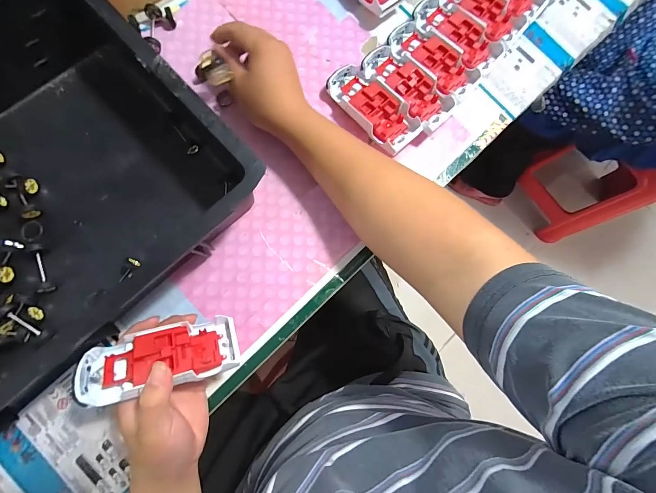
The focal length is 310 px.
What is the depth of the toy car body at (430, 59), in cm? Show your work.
Edges: (395, 28), (465, 87)
Real span: about 12.1 cm
Span in pixels = sqrt((465 - 395)^2 + (87 - 28)^2) = 92 px
Depth = focal length * real span / span in pixels = 310 * 12.1 / 92 = 40.8 cm
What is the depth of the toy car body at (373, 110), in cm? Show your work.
Edges: (337, 69), (408, 143)
Real span: about 13.0 cm
Span in pixels = sqrt((408 - 337)^2 + (143 - 69)^2) = 103 px
Depth = focal length * real span / span in pixels = 310 * 13.0 / 103 = 39.1 cm
